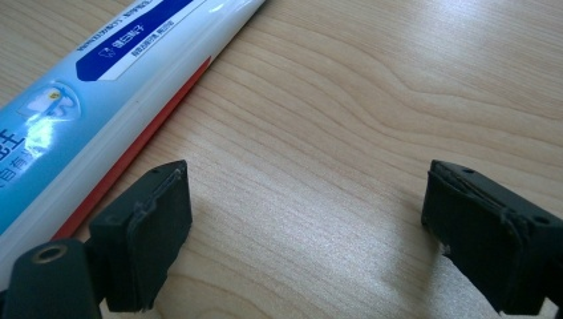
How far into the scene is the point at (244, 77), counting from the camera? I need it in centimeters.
13.6 centimeters
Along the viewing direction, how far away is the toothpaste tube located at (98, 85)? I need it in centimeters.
9.3 centimeters
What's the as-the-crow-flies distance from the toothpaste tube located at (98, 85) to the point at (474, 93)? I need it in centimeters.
15.2 centimeters
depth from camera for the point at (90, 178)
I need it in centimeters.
9.0 centimeters
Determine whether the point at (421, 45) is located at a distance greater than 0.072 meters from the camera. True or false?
true
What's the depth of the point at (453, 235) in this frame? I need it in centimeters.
7.6 centimeters
